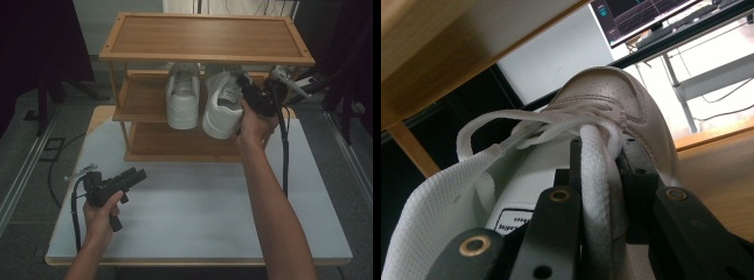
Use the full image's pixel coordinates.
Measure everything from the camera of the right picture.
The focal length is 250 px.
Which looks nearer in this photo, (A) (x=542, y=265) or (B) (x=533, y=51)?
(A) (x=542, y=265)

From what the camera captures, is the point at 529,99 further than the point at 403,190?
Yes

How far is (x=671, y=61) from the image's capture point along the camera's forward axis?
61.13 inches

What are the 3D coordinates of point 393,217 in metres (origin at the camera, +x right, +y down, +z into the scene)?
(-0.729, 0.326, 1.097)

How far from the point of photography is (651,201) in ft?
0.252

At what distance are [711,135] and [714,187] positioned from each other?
73 millimetres

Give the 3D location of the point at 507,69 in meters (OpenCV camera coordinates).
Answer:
(-0.416, -0.494, 1.795)

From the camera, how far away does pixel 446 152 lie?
1.423 m

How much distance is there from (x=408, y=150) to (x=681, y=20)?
149.7 cm

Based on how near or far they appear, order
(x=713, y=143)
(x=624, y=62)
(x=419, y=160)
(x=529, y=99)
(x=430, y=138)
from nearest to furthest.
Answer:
1. (x=713, y=143)
2. (x=419, y=160)
3. (x=624, y=62)
4. (x=430, y=138)
5. (x=529, y=99)

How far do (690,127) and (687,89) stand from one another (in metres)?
0.308

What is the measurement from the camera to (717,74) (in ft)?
4.972

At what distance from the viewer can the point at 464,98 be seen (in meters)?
1.525

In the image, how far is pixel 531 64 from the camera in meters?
1.733

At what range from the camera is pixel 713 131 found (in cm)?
26.1

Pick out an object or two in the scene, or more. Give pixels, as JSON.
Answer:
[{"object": "laces", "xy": [527, 125]}]

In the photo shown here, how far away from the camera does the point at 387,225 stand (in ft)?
3.517

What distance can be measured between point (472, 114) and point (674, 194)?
159.5 centimetres
